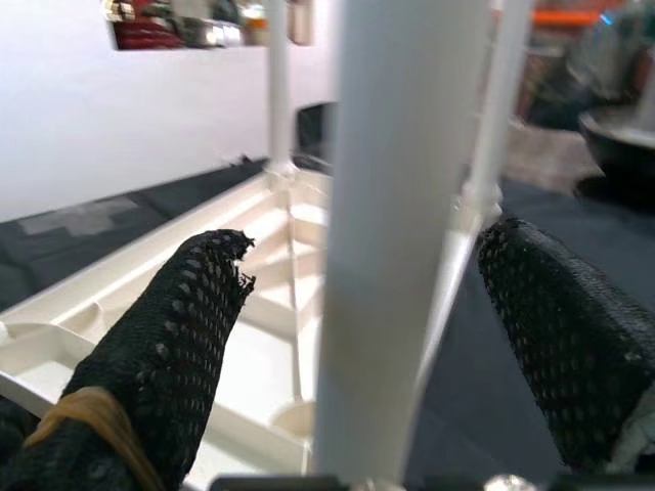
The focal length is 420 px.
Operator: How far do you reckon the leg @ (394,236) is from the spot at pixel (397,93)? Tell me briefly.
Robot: Around 0.03 m.
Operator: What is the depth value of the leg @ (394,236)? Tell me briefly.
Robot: 0.09 m from the camera.
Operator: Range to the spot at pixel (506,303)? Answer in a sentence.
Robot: I'd estimate 0.09 m.
